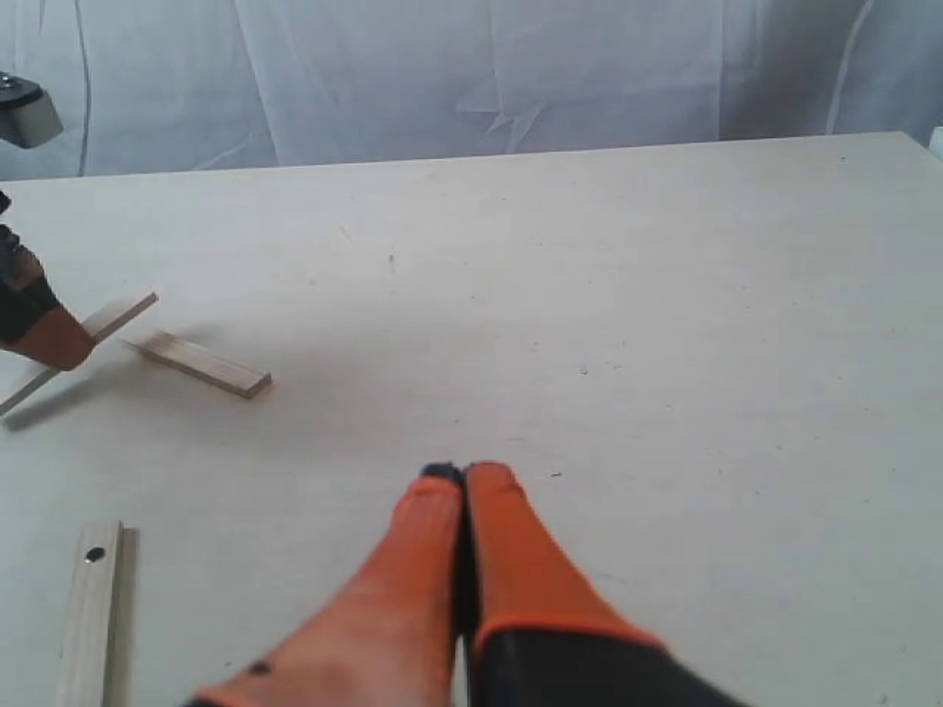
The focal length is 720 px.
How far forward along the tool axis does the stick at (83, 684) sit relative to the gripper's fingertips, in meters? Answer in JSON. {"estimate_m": 0.114}
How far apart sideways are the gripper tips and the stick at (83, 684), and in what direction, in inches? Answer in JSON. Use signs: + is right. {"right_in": -5.7}
